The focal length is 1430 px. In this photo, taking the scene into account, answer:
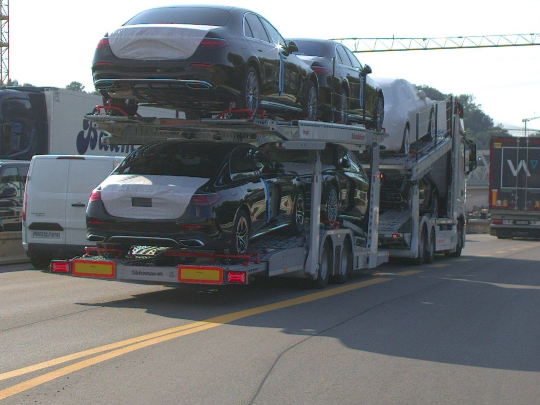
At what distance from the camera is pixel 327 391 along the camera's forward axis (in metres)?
10.4

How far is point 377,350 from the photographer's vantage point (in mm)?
13033

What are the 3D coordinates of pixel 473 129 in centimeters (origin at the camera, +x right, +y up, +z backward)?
(477, 170, -3375)

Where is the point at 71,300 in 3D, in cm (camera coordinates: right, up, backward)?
(-246, -121, -1767)

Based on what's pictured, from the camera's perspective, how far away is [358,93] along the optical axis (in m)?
23.3

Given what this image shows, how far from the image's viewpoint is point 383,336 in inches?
562

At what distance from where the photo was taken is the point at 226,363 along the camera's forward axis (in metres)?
11.8

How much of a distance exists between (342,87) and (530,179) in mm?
36083

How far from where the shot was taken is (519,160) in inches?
2211

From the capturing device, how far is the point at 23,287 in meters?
19.7

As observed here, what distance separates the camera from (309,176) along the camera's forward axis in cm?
2180

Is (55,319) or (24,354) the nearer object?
(24,354)

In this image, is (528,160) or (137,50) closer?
(137,50)

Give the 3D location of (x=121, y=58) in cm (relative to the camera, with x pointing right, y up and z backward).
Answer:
(-178, 172, -1711)

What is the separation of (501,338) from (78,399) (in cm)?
596

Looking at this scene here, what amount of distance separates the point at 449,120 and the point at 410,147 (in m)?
6.11

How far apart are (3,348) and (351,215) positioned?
11.1 meters

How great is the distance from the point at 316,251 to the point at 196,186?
362 cm

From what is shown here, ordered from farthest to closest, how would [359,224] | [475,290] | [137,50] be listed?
[359,224] → [475,290] → [137,50]

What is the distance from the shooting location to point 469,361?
12.4m

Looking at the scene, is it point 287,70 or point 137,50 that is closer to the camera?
point 137,50

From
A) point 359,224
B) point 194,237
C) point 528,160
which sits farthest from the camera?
point 528,160

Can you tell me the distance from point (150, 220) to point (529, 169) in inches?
1602
